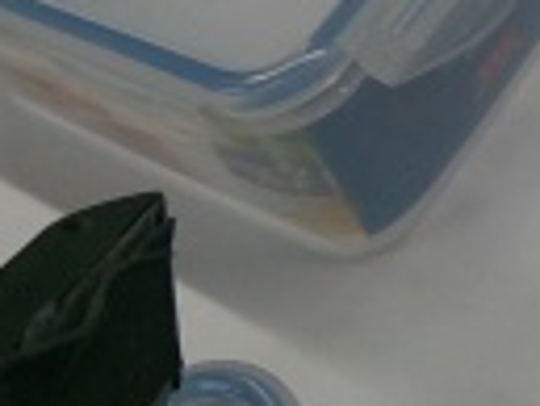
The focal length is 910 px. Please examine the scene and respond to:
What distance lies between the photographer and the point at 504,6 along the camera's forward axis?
208 millimetres

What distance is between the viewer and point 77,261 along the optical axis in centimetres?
8.6

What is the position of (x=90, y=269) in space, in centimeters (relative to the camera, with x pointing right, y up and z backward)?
(-1.5, -0.6, -8.5)

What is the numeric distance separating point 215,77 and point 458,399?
8.5 cm

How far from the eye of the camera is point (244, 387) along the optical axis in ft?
0.519

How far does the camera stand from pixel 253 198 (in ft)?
0.778

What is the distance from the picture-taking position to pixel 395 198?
22.0 cm

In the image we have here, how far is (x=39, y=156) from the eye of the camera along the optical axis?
303mm

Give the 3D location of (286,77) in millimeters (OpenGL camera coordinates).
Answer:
(4, 25, -181)

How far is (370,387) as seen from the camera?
20.5 cm

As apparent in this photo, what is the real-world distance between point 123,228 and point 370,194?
0.413ft

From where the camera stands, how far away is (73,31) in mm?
212

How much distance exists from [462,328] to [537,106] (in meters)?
0.066

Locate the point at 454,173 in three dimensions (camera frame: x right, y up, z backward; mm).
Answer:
(47, 7, -229)

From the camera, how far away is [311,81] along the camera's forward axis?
0.181m

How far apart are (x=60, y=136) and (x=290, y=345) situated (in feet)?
0.402
